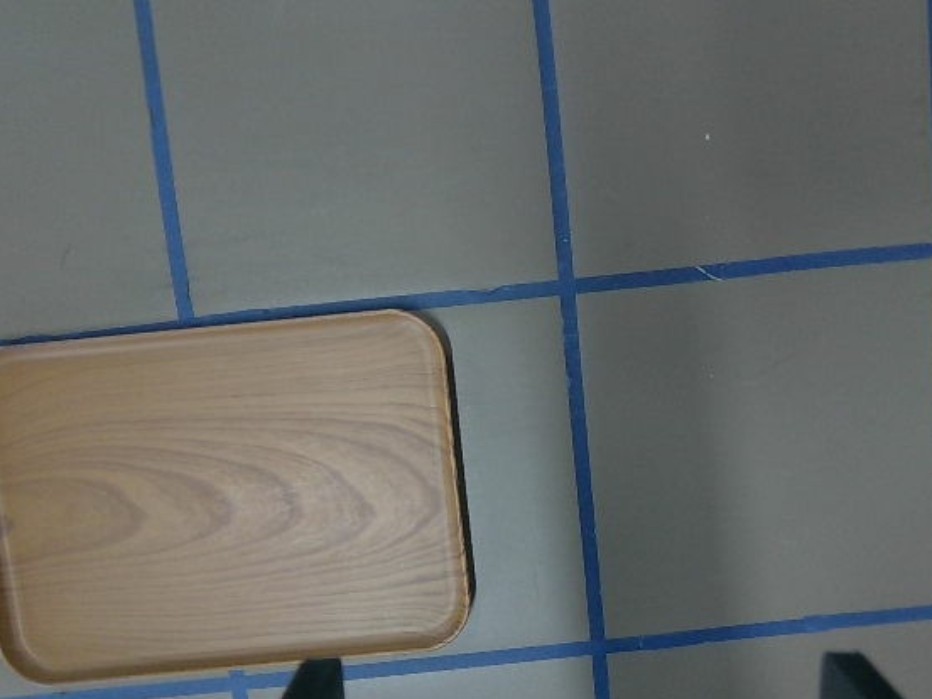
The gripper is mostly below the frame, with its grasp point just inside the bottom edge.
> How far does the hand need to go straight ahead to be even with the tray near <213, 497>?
about 34.6 centimetres
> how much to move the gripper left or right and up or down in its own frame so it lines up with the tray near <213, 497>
left 21.3 centimetres; down 4.9 centimetres
